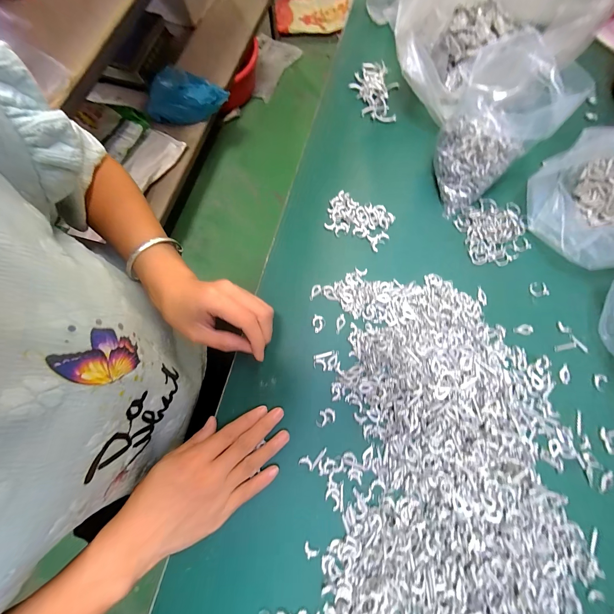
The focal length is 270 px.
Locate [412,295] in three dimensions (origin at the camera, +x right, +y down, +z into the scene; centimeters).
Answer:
(11.8, -1.3, 30.1)

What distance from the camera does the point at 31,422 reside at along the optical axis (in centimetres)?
14.8

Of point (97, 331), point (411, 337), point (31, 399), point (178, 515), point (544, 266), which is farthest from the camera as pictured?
point (544, 266)

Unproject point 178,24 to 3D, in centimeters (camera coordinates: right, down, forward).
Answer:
(-55.9, -122.7, 116.8)

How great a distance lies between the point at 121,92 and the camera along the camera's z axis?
1091mm

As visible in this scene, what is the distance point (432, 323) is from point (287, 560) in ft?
0.854

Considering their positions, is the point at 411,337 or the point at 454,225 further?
the point at 454,225

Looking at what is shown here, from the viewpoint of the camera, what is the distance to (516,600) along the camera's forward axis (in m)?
0.225

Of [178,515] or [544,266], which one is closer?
[178,515]

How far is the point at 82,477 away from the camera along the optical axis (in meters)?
0.174

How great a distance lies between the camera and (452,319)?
27.9cm

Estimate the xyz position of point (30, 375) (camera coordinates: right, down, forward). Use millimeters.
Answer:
(-152, 38, 148)

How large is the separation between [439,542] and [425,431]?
91mm

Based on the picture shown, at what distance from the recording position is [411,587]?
232mm

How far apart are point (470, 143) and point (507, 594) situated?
1.416 ft

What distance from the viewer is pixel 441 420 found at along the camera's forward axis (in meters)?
0.259

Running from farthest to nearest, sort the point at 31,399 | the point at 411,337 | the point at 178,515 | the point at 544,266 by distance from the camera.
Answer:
the point at 544,266 → the point at 411,337 → the point at 178,515 → the point at 31,399

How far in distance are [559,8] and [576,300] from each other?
30.5cm

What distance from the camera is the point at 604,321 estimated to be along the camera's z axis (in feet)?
0.965

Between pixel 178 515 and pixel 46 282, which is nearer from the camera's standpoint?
pixel 46 282

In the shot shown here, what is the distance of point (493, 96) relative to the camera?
0.245 metres

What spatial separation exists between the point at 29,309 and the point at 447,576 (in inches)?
14.62

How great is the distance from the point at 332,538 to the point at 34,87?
41.8 cm
